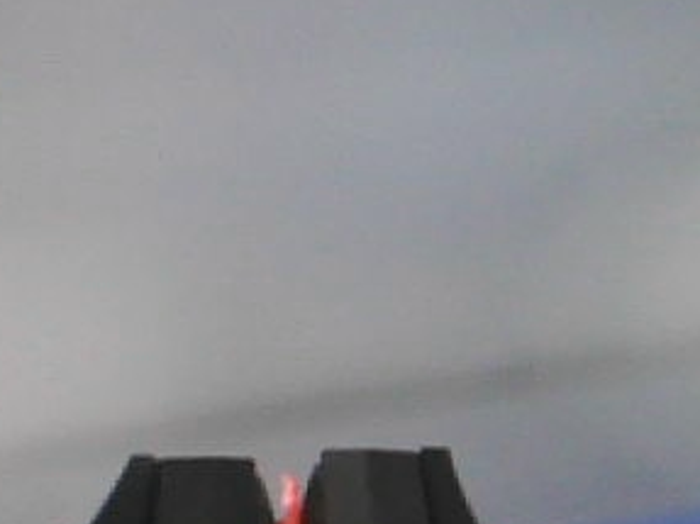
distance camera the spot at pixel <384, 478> 4.2 in
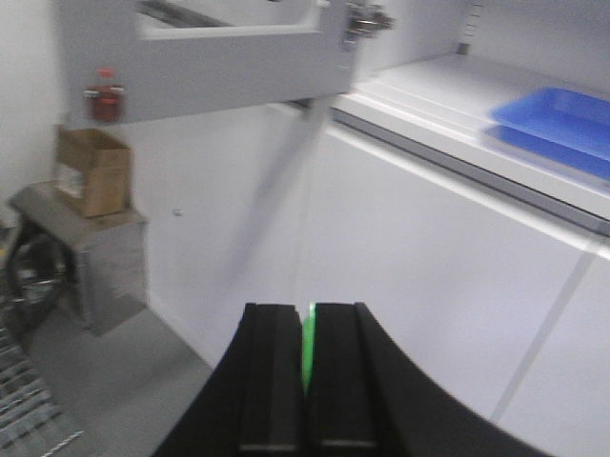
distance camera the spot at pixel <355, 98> 30.0 in
